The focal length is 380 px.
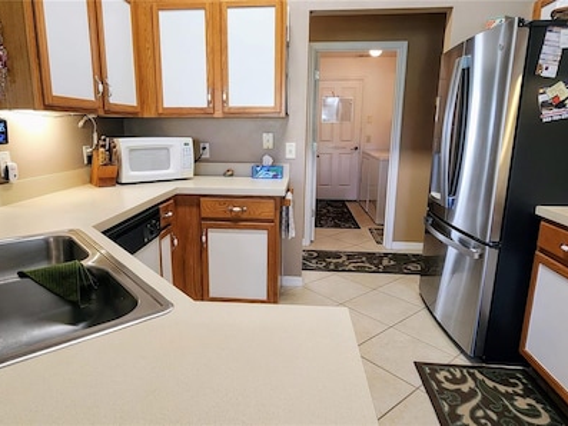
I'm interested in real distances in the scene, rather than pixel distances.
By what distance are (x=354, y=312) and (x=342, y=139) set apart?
3.90 meters

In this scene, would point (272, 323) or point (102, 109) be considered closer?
point (272, 323)

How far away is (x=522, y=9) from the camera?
8.86 feet

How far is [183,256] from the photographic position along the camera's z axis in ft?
7.93

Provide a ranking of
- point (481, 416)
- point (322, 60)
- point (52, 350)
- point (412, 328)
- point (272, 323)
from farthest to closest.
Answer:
point (322, 60), point (412, 328), point (481, 416), point (272, 323), point (52, 350)

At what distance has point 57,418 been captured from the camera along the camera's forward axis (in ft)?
1.63

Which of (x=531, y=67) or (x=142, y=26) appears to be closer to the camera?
(x=531, y=67)

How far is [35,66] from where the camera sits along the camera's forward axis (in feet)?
5.12

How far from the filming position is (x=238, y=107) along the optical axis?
2.47m

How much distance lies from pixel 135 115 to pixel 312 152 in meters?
1.99

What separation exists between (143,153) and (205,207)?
53 centimetres

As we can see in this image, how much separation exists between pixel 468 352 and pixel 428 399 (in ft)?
1.55

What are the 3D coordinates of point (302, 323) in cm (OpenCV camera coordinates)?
(4, 22, 78)

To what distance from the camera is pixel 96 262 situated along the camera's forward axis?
1069 mm

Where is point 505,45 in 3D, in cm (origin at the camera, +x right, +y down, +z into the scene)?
(102, -77, 180)

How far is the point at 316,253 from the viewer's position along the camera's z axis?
12.5 ft

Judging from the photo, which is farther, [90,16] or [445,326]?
[445,326]

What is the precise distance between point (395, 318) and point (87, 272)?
208 cm

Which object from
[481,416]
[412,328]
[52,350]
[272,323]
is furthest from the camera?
[412,328]

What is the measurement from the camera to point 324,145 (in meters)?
6.10

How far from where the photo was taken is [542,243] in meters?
1.85

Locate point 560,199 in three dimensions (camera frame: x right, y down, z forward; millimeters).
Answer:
(1312, -65, 1874)

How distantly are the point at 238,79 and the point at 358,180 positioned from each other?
164 inches
